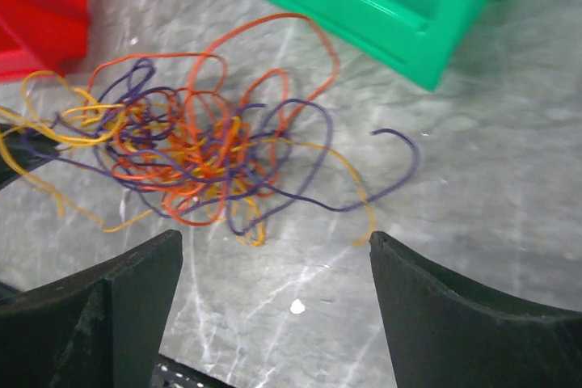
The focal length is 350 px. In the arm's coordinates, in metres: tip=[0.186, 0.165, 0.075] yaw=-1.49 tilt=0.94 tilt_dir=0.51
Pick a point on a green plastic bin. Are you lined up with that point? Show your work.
Green plastic bin: pixel (408, 31)
Going straight down, the gripper lands at: (335, 219)
Error right in the picture ≈ 0.050 m
Error up in the picture ≈ 0.084 m
Picture right, in the arm's axes = (cos(yaw), sin(yaw)) = (cos(-1.49), sin(-1.49)) = (0.081, -0.997)
Picture up, in the arm's axes = (-sin(yaw), cos(yaw)) = (0.997, 0.081)
Move = error right · picture right + error up · picture up = 0.050 · (0.081, -0.997) + 0.084 · (0.997, 0.081) = (0.088, -0.043) m
Target = tip + move = (0.186, 0.165) + (0.088, -0.043) = (0.274, 0.122) m
Length of the move = √(0.088² + (-0.043)²) = 0.098 m
Lined up (within 0.02 m)? 0.098 ≥ 0.02, so no
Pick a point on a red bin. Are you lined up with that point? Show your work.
Red bin: pixel (40, 38)
Going straight down, the gripper lands at: (335, 219)
Error right in the picture ≈ -0.233 m
Error up in the picture ≈ 0.135 m
Picture right, in the arm's axes = (cos(yaw), sin(yaw)) = (cos(-1.49), sin(-1.49)) = (0.081, -0.997)
Picture up, in the arm's axes = (-sin(yaw), cos(yaw)) = (0.997, 0.081)
Move = error right · picture right + error up · picture up = -0.233 · (0.081, -0.997) + 0.135 · (0.997, 0.081) = (0.116, 0.243) m
Target = tip + move = (0.186, 0.165) + (0.116, 0.243) = (0.302, 0.408) m
Length of the move = √(0.116² + 0.243²) = 0.269 m
Lined up (within 0.02 m)? 0.269 ≥ 0.02, so no
